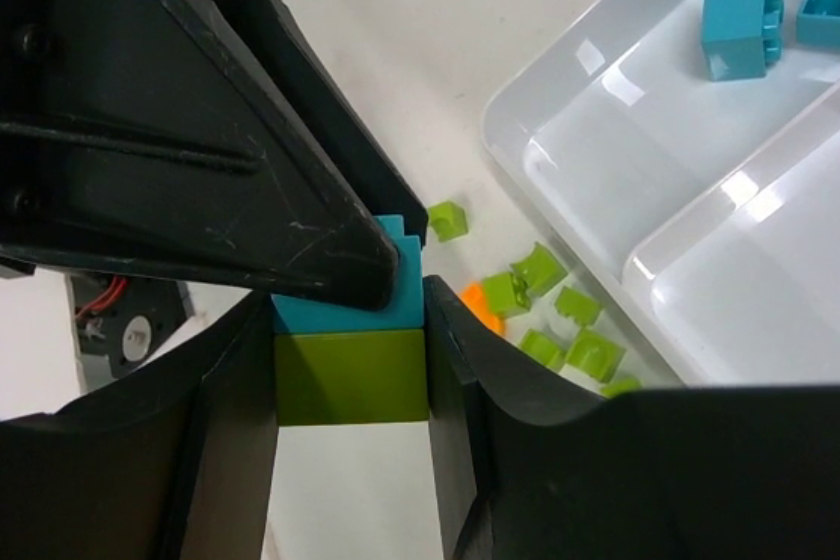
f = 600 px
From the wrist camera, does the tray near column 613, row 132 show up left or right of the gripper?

right

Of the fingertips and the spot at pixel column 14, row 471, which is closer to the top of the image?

the fingertips

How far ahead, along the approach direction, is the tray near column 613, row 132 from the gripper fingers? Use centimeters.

11 centimetres

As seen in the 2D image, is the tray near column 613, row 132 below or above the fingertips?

above

